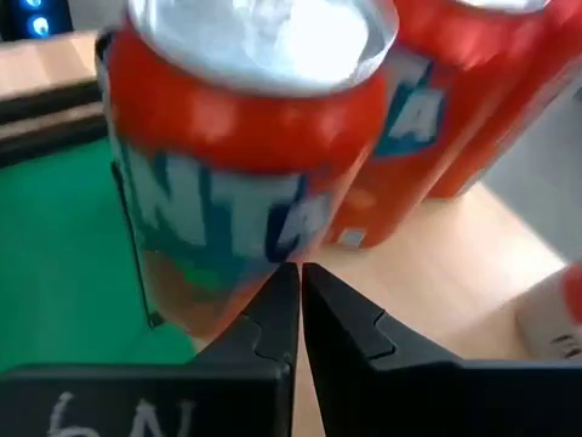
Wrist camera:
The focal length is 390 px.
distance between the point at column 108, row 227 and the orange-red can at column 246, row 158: 30.2 cm
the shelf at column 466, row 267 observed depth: 20.8 cm
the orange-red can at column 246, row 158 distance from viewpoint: 7.4 cm
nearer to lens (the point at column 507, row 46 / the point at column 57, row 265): the point at column 507, row 46
